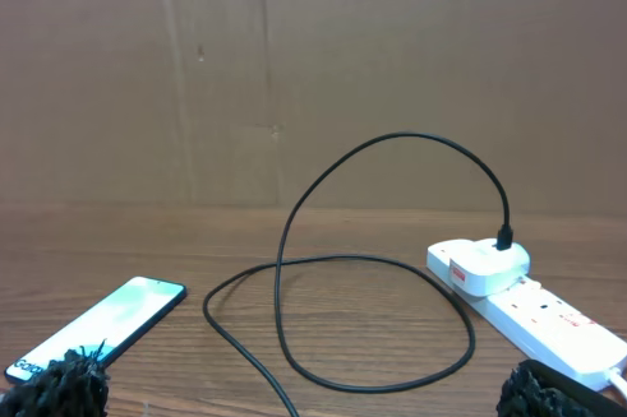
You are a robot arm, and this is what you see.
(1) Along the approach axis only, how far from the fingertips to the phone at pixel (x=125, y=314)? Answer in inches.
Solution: 10.2 in
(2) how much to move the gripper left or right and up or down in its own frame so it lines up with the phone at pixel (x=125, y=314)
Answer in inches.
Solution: 7.3 in left / 6.9 in down
